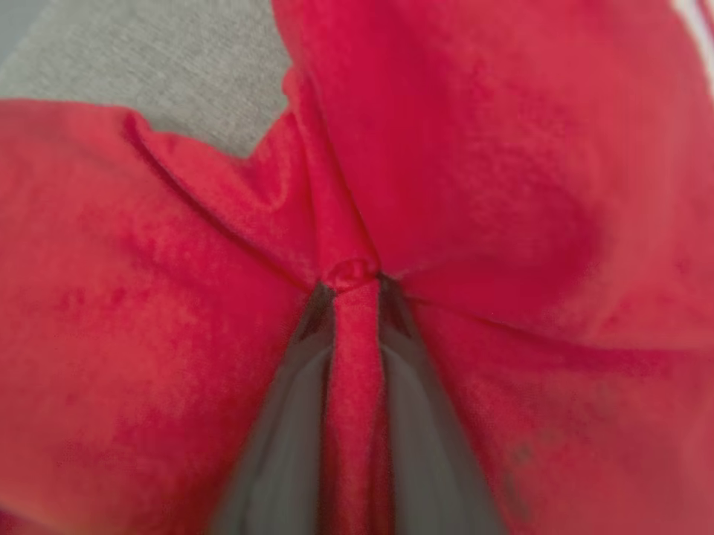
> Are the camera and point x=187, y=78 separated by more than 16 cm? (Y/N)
N.
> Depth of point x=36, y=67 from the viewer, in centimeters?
12.5 cm.
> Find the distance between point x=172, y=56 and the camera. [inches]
4.8 in.
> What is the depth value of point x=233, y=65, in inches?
4.7 in.
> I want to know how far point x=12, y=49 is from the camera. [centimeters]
12.7 cm.
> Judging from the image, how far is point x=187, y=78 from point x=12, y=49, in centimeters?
7.0 cm.
